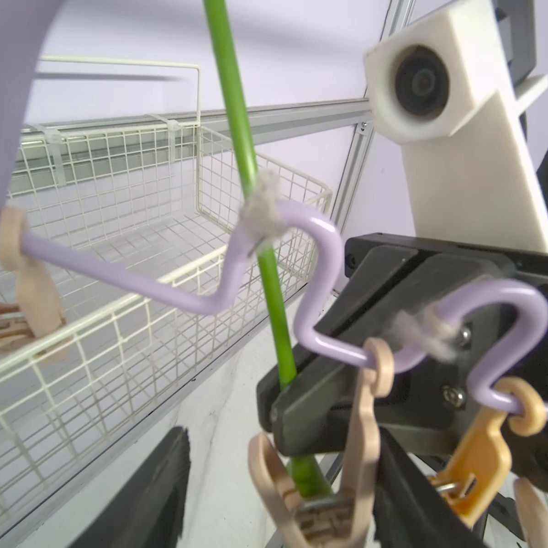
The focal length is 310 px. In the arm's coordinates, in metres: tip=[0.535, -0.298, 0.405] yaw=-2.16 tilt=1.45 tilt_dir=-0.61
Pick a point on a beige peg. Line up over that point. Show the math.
Beige peg: pixel (360, 457)
Going straight down, the gripper lands at: (282, 443)
Error right in the picture: about 0.017 m
Error up in the picture: about -0.011 m
Picture right, in the arm's axes = (cos(yaw), sin(yaw)) = (cos(-2.16), sin(-2.16)) = (-0.556, -0.831)
Picture up, in the arm's axes = (-sin(yaw), cos(yaw)) = (0.831, -0.556)
Move = error right * picture right + error up * picture up = 0.017 * (-0.556, -0.831) + (-0.011) * (0.831, -0.556) = (-0.019, -0.008) m
New position = tip + move = (0.535, -0.298) + (-0.019, -0.008) = (0.516, -0.306) m
Distance to move = sqrt((-0.019)^2 + (-0.008)^2) = 0.021 m
Lined up before the move (within 0.02 m)? 0.021 >= 0.02, so no
